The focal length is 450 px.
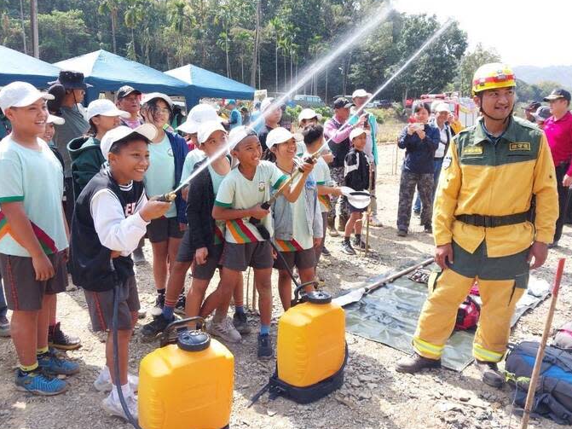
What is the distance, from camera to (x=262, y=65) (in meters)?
58.0

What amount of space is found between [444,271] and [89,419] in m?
2.77

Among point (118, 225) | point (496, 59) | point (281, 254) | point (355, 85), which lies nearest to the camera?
point (118, 225)

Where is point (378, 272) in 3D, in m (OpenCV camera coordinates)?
(1.26, 0.78, 6.11)

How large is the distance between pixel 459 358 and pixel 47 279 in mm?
3395

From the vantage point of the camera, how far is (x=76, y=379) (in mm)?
3499

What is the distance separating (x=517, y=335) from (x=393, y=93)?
178 feet

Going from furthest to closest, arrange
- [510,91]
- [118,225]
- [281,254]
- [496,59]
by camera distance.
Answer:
[496,59]
[281,254]
[510,91]
[118,225]

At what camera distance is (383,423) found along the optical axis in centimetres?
310

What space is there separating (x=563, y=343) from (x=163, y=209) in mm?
3383

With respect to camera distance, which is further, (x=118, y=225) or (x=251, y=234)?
(x=251, y=234)

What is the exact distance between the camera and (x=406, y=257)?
6762 millimetres

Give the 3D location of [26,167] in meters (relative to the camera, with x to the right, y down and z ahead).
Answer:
(-1.71, -0.31, 2.96)

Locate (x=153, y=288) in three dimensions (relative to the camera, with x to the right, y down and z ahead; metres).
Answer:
(-1.56, 0.87, 5.34)

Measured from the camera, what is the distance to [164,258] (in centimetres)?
448

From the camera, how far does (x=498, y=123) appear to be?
128 inches

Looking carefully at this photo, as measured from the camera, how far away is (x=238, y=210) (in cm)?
356

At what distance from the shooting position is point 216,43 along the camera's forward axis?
180 feet

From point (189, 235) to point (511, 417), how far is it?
2751mm

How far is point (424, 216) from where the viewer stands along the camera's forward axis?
26.3ft

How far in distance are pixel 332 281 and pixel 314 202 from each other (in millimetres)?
1779

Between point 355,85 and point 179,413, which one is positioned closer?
point 179,413

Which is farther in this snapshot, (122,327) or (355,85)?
(355,85)
